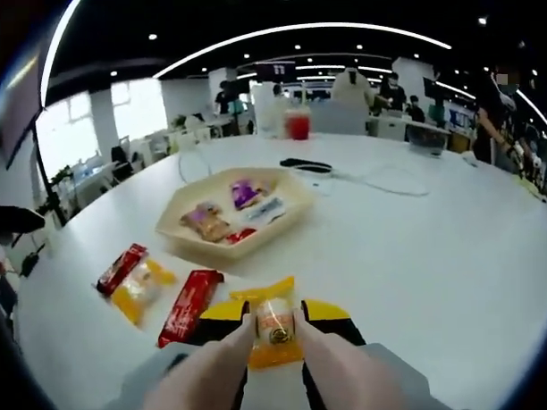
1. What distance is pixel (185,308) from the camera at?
0.12 m
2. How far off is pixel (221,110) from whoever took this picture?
3.92 m
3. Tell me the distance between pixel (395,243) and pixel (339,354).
0.17 m
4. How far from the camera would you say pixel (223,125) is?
3.51 m
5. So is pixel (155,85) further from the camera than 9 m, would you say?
No
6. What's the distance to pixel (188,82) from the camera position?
4.81 m
